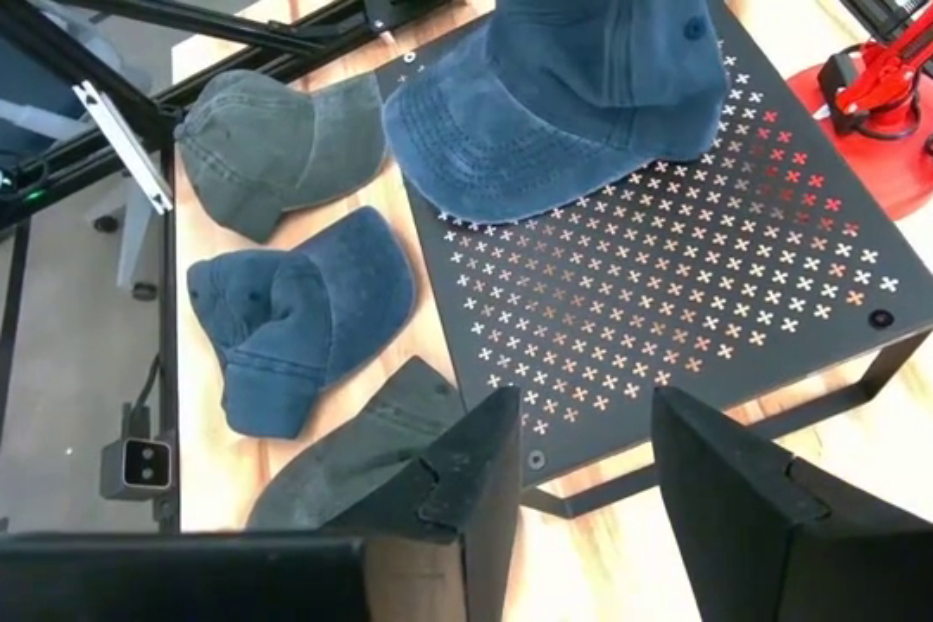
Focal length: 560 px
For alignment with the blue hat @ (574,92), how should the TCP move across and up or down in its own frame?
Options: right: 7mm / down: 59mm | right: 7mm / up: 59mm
right: 7mm / up: 59mm
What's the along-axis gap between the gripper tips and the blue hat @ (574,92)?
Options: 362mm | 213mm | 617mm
213mm
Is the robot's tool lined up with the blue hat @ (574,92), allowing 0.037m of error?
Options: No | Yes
No
